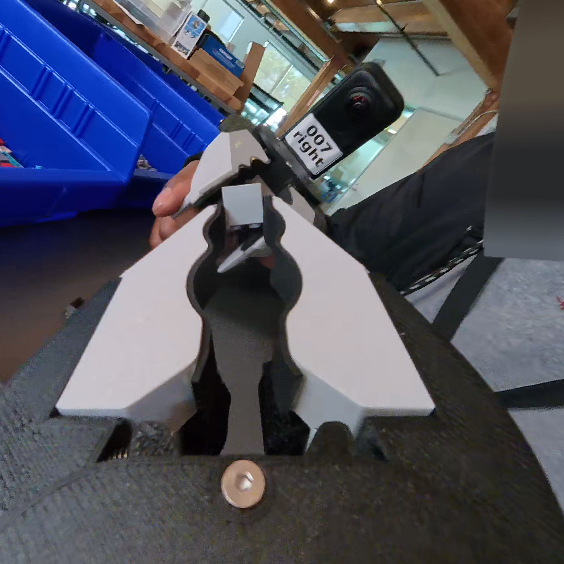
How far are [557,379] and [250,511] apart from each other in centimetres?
22.9

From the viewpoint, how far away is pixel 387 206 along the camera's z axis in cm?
42.0

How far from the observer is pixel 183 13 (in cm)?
127.8

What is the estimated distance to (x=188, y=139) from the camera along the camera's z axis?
17.22 inches

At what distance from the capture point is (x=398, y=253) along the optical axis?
36.9cm

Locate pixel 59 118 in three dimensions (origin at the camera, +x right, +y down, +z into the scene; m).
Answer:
(-0.171, -0.126, 0.241)

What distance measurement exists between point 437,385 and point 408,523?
0.03 m

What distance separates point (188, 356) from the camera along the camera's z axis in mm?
74

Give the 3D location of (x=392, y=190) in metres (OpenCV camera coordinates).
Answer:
(0.127, -0.114, 0.432)

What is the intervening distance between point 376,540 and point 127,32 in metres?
1.62

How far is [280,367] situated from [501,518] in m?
0.04

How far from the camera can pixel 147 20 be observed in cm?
122.9

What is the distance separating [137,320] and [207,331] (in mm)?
17

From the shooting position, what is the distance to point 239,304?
35.1 cm

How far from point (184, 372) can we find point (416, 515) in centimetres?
4.3

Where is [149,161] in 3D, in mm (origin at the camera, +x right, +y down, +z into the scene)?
(-184, -168, 453)

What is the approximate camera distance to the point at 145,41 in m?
1.22

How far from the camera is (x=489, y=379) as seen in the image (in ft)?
0.81
